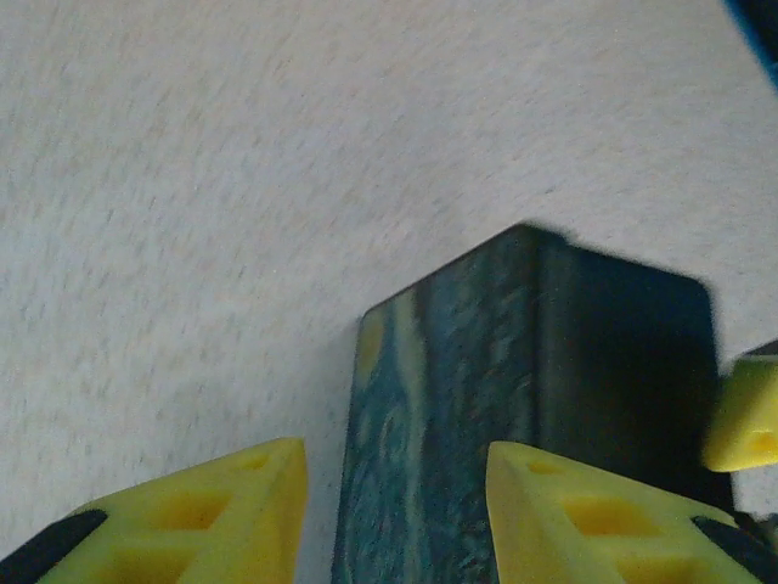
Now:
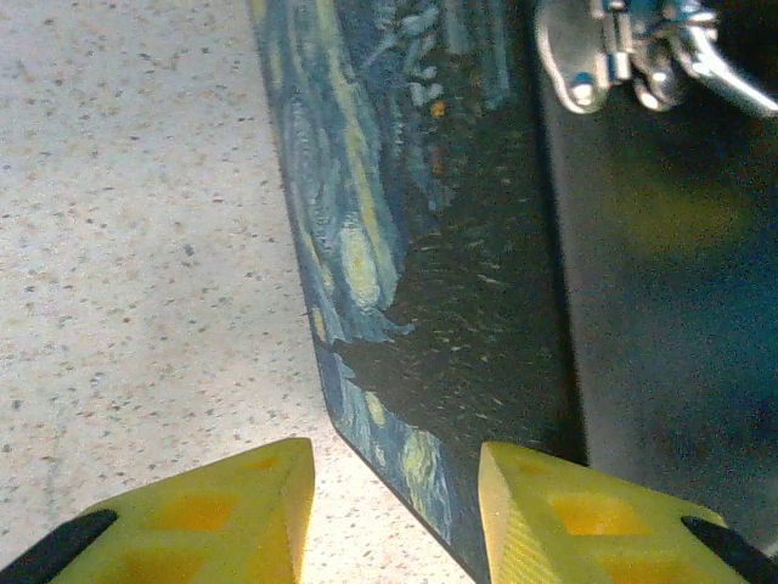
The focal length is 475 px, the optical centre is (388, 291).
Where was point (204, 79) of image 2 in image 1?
[273, 419]
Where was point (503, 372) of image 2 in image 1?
moved
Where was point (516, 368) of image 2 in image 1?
moved
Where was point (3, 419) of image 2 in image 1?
out of view
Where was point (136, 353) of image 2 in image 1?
out of view
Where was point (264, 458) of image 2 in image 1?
on the gripper
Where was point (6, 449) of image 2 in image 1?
out of view
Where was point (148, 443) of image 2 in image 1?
out of view
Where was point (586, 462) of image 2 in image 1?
on the gripper
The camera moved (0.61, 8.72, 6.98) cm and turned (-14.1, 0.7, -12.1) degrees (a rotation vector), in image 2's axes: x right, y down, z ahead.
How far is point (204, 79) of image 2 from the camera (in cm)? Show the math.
In image 1: (273, 419)
Lens distortion: small
With the camera's turn undone = (273, 419) rotated by (14.1, -0.7, 12.1) degrees = (259, 274)
Disparity in y = 274 - 79 = 195 px
Pixels from centre = 274 - 291 = -17 px
Depth = (focal length * move down - pixels from centre * move ahead) / disparity = (475 * 8.72 - (-17) * 6.98) / 195 = (4142 - (-118.66)) / 195 = 4260.66 / 195 = 21.8 cm
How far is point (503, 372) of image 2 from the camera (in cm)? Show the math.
In image 1: it moved, so can't triangulate
Depth ~ 9.3 cm
